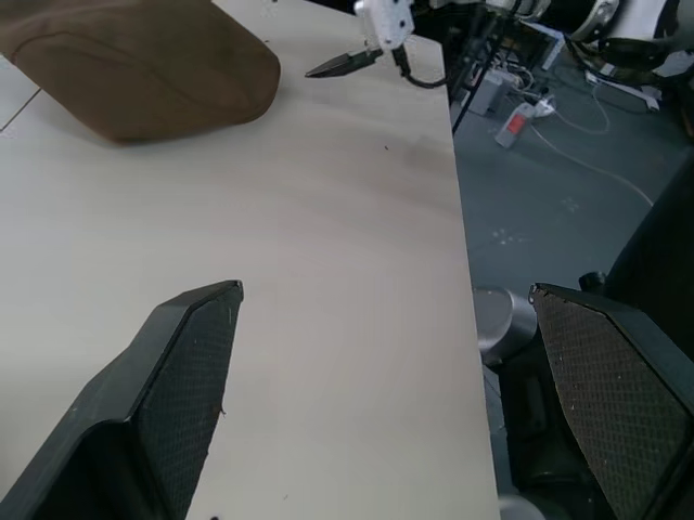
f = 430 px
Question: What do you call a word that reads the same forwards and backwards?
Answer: a palindrome

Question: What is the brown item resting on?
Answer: a white tabletop

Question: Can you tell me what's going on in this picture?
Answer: Two dark gripper fingers reach over a white table with a brown item on it, while other robotic equipment and cables are visible near a grey floor.

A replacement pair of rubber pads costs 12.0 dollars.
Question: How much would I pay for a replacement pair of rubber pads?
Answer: 12.0 dollars

Question: Compute the depth of the spot at pixel (x=458, y=209) in camera coordinates.
Answer: about 42.1 centimeters

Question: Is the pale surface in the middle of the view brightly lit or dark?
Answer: bright

